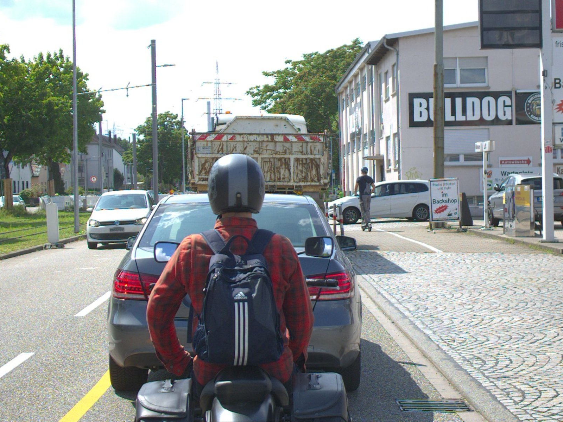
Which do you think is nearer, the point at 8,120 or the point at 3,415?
the point at 3,415

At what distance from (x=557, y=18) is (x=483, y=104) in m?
24.2

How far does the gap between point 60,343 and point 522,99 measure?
131 feet

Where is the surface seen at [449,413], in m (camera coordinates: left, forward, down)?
(-1.16, 8.31, 1.39)

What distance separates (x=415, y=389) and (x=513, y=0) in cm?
1768

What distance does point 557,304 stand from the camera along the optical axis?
1440 cm

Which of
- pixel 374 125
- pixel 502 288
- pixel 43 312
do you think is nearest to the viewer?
pixel 43 312

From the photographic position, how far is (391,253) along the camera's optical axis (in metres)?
25.3

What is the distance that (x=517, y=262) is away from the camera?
21.6 metres

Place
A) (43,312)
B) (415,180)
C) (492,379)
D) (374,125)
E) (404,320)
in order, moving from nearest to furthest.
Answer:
(492,379) → (404,320) → (43,312) → (415,180) → (374,125)

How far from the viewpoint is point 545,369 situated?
9.78m

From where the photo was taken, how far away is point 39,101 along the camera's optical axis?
72.0 meters

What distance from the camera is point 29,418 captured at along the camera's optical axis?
8055mm

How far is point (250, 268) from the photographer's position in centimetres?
482

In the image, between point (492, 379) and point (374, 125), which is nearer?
point (492, 379)

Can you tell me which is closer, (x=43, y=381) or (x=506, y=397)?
(x=506, y=397)

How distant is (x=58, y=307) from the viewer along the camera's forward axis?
49.7 ft

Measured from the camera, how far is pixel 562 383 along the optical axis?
910 centimetres

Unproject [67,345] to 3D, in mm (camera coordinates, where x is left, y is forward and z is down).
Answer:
(2065, 11661, 1291)

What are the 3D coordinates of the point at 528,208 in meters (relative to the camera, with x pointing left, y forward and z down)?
(-5.80, 28.28, -0.06)

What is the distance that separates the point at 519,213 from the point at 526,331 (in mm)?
22755

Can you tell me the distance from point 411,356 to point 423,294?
213 inches

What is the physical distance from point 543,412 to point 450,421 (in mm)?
647
